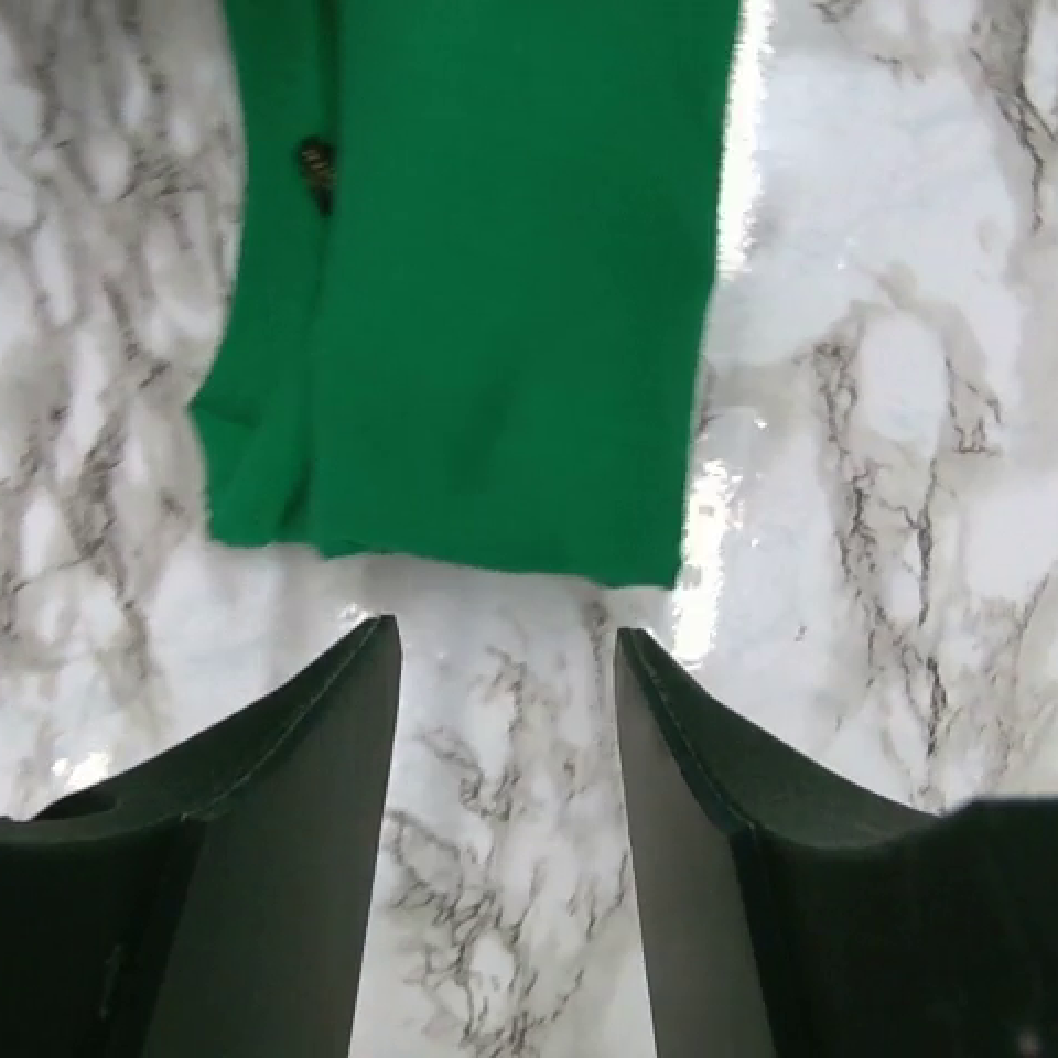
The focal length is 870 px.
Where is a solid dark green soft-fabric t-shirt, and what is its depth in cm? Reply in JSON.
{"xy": [466, 391], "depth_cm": 19.3}
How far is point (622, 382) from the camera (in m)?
0.196
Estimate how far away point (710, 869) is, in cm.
6.6
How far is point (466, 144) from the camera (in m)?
0.186
